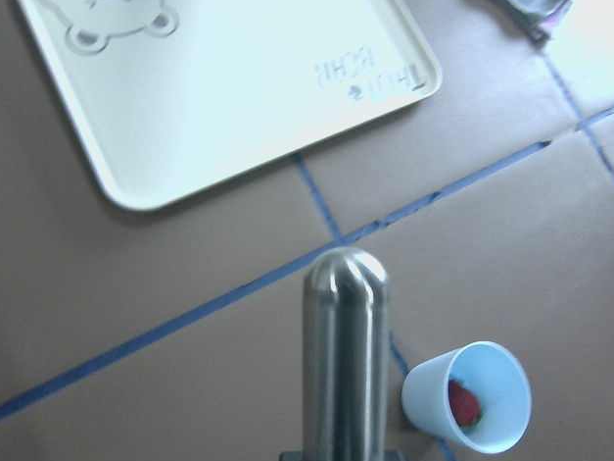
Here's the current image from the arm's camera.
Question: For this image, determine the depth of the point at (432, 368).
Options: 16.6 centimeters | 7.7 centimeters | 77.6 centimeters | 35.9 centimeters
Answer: 35.9 centimeters

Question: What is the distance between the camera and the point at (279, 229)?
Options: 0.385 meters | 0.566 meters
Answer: 0.385 meters

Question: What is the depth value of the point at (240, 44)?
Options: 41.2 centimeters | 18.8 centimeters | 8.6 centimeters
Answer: 41.2 centimeters

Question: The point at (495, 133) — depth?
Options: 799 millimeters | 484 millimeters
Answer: 484 millimeters

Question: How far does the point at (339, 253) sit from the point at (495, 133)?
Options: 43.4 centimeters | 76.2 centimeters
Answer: 43.4 centimeters

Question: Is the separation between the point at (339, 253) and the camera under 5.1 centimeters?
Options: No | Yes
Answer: No

